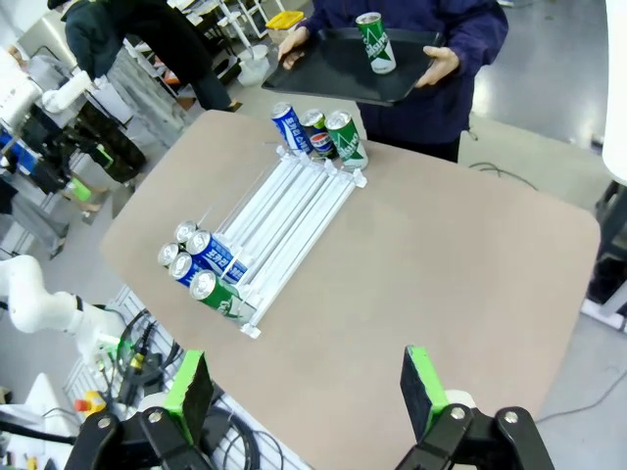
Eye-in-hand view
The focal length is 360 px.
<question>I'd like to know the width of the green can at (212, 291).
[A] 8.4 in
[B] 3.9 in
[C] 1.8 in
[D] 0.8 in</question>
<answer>C</answer>
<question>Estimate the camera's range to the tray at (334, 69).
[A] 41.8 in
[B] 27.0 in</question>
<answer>B</answer>
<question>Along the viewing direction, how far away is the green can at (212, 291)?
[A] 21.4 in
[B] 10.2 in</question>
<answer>A</answer>
